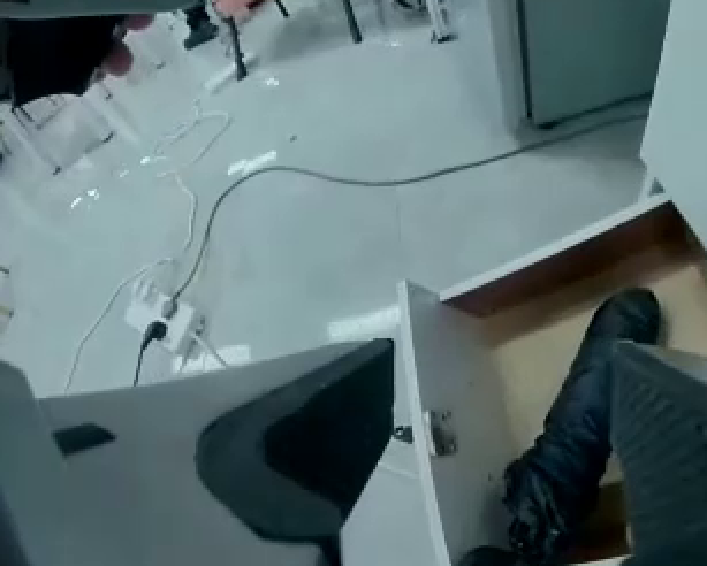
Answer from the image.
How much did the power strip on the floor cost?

The photo can't show what the power strip cost.

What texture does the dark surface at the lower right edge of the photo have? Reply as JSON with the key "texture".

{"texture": "ridged"}

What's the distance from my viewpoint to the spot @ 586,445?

Approx. 10.3 inches.

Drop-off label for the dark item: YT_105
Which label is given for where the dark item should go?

YT_105

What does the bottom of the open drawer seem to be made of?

Wood or wood-like board

